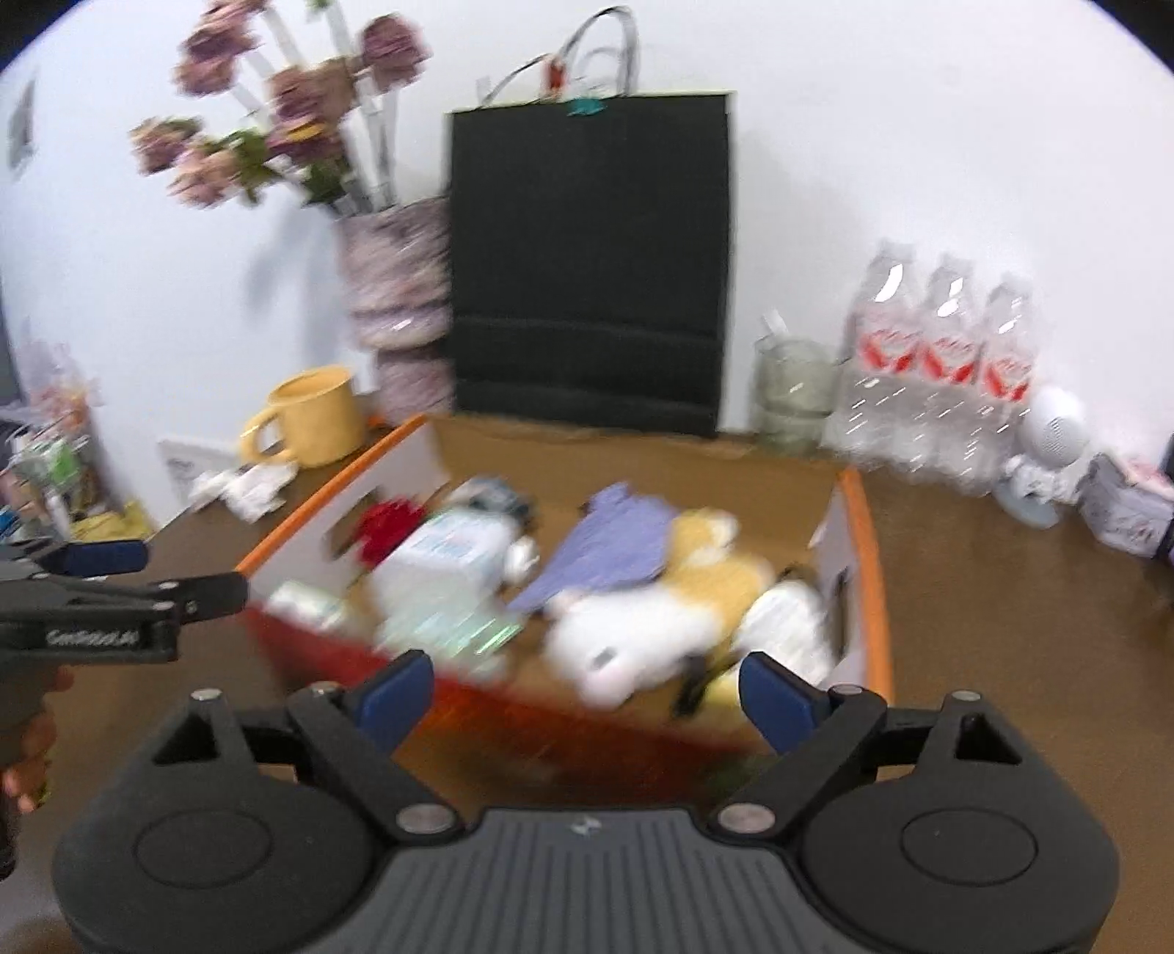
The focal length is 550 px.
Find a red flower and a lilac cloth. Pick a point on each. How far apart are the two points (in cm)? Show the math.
Red flower: at (385, 528), depth: about 34.4 cm
Lilac cloth: at (613, 543), depth: about 31.3 cm
Offset across the image: about 14.8 cm
Depth offset = 34.4 - 31.3 = 3.1 cm
Distance = sqrt(offset across the image^2 + depth offset^2) = sqrt(14.8^2 + 3.1^2) = 15.1 cm
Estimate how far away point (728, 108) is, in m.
0.305
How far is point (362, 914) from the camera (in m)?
0.038
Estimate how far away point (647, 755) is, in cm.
21.0
